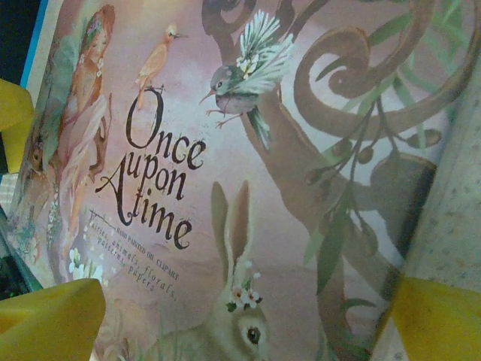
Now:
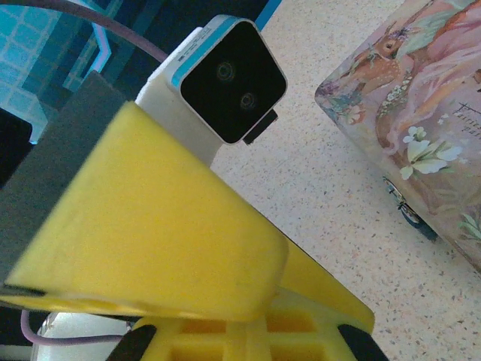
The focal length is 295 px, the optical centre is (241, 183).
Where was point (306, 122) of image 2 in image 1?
hidden
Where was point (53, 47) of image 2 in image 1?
out of view
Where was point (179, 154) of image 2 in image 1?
moved
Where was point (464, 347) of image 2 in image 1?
hidden
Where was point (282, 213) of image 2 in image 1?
hidden
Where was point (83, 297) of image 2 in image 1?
moved
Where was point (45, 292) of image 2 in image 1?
out of view
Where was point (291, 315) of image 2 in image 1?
moved
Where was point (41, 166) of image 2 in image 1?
out of view
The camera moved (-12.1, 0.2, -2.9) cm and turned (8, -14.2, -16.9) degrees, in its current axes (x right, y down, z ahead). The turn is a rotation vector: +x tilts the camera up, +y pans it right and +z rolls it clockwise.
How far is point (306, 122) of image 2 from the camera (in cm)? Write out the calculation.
Match in image 1: hidden, so can't triangulate
Estimated depth ~ 38.7 cm
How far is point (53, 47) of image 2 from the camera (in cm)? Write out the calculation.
Match in image 1: out of view, so can't triangulate
Estimated depth ~ 53.8 cm
